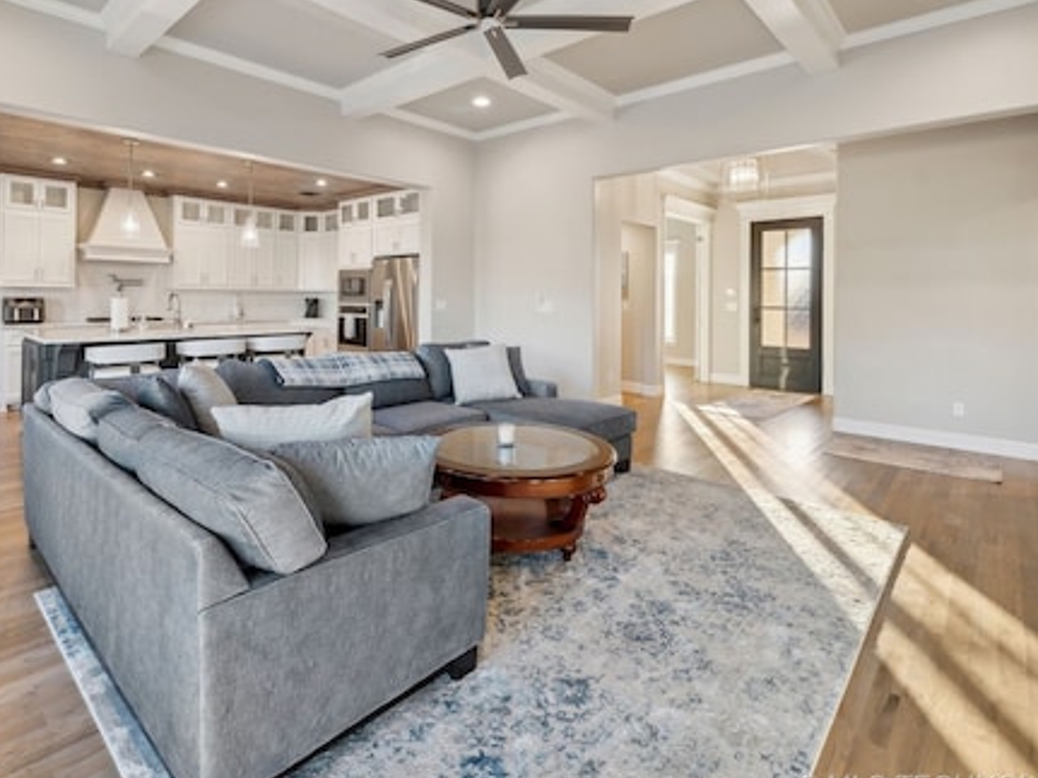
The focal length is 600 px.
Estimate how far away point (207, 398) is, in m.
2.959
